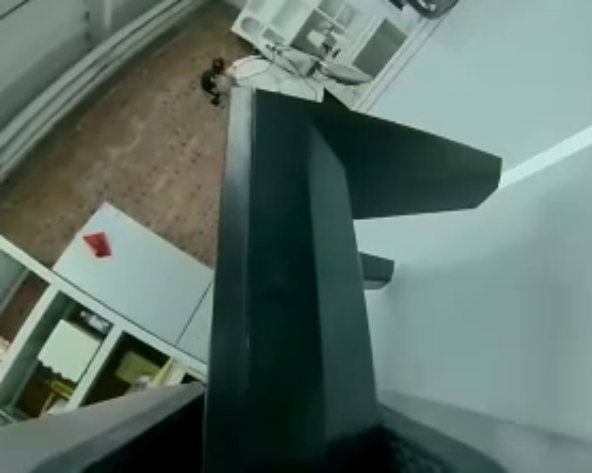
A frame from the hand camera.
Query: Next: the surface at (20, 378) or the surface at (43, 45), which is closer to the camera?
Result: surface at (20, 378)
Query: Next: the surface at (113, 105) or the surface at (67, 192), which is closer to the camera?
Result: surface at (67, 192)
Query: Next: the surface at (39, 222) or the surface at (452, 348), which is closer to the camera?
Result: surface at (452, 348)
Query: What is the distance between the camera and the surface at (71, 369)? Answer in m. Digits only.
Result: 1.45
